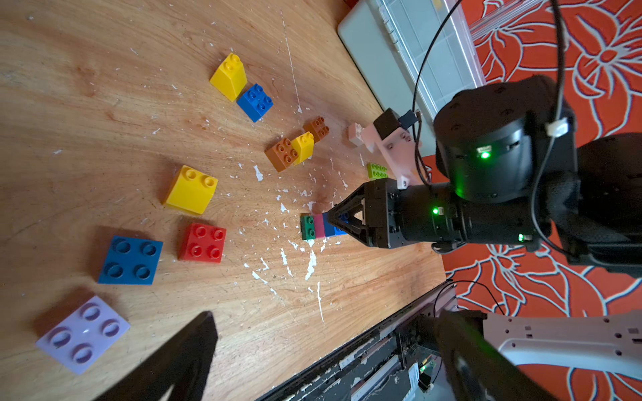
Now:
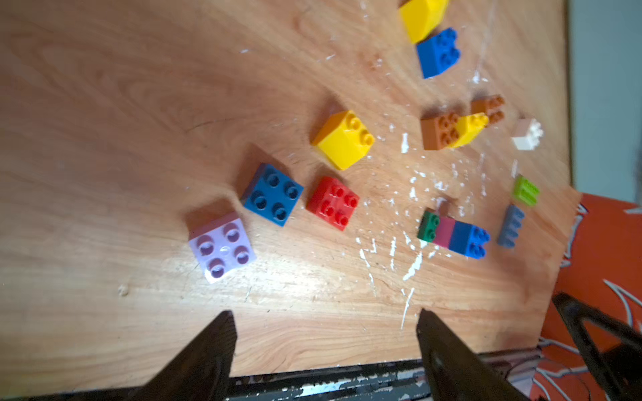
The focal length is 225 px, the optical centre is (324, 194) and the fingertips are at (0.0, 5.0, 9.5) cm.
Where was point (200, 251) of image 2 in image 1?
[54, 346]
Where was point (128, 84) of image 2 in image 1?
out of view
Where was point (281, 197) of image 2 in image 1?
[139, 258]
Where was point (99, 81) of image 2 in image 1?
out of view
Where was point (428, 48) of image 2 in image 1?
[245, 101]
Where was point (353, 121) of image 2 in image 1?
[188, 172]
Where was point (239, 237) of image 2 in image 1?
[100, 312]
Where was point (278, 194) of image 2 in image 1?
[134, 257]
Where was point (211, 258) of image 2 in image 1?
[71, 347]
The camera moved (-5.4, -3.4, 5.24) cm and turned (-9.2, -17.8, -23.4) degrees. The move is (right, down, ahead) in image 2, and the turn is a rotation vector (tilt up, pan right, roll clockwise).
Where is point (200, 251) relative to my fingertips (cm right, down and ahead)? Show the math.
Match in image 1: (54, 346)
Lens distortion: small, but non-square pixels can throw off triangulation
Depth by eye ≈ 13.3 cm
Right of the camera ≈ -7.3 cm
Down from the camera ≈ 3.2 cm
Offset = (right, down, depth) − fingertips = (-7.3, 3.2, 13.3) − (0.0, 5.0, 9.5) = (-7.3, -1.8, 3.8) cm
Would the fingertips close on that exact spot? no
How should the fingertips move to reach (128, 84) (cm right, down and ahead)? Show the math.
Match in image 1: out of view, so can't triangulate
Depth by eye ≈ 12.4 cm
Right of the camera ≈ -10.8 cm
Down from the camera ≈ -5.7 cm
Offset = (right, down, depth) − fingertips = (-10.8, -5.7, 12.4) − (0.0, 5.0, 9.5) = (-10.8, -10.7, 2.9) cm
Would the fingertips close on that exact spot? no
